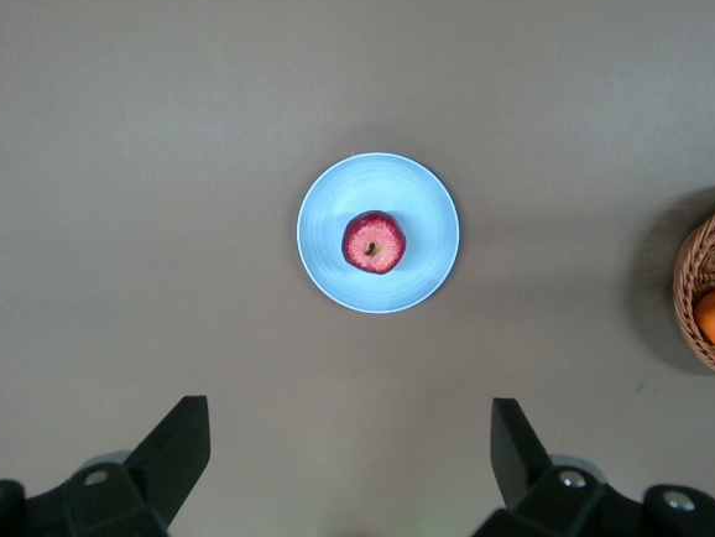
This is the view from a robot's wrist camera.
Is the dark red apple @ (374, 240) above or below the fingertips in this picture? above
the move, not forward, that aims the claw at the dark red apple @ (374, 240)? right 0.1 in, up 1.4 in
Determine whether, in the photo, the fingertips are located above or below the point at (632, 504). above
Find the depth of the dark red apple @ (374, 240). 20.9 in
